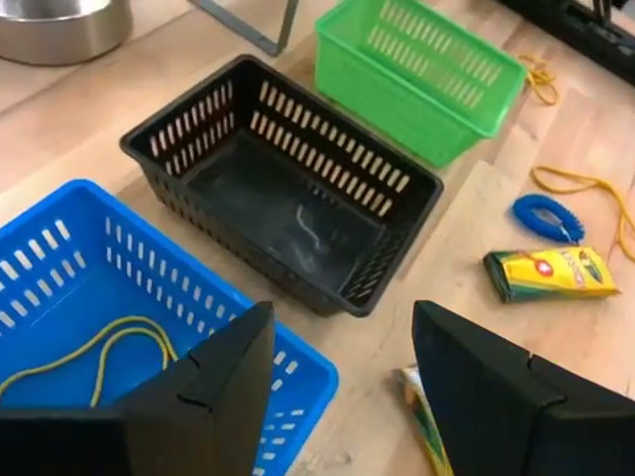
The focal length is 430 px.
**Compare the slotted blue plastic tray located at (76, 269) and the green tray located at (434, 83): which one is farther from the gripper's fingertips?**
the green tray

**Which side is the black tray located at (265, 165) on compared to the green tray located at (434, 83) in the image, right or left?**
left

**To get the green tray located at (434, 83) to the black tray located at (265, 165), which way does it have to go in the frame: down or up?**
down

